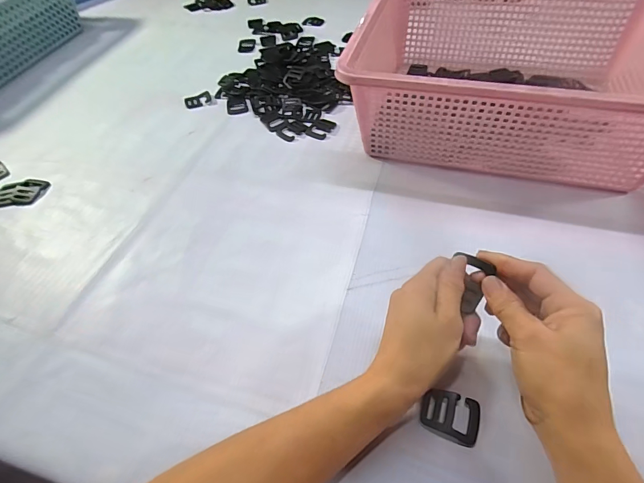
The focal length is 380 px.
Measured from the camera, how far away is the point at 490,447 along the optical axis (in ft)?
0.91

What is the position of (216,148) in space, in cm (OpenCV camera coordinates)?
(-15.1, -13.3, 53.8)

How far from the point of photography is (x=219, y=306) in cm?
37.3

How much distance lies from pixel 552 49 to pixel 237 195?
0.51 meters

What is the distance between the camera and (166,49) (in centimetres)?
74.9

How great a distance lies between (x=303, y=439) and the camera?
9.02 inches

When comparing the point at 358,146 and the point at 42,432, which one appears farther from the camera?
the point at 358,146

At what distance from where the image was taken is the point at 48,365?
342 millimetres

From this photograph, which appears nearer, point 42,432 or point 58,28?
point 42,432

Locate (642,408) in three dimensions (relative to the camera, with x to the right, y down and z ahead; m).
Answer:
(0.240, 0.125, 0.282)

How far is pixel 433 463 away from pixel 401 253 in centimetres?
19.8

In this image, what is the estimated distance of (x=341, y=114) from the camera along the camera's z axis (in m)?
0.56

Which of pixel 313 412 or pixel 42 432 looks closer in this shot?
pixel 313 412

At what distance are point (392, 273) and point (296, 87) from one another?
371 mm

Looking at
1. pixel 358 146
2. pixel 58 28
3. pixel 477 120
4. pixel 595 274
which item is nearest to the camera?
pixel 595 274

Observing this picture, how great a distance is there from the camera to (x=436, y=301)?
276 mm

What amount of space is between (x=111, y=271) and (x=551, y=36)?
2.200 ft

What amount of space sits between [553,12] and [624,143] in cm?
27.7

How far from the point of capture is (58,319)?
37.1cm

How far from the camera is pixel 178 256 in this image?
414 mm

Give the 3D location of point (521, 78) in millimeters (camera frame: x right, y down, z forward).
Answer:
(303, -249, 573)

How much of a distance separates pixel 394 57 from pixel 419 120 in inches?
9.09

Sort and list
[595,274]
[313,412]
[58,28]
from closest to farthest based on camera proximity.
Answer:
1. [313,412]
2. [595,274]
3. [58,28]
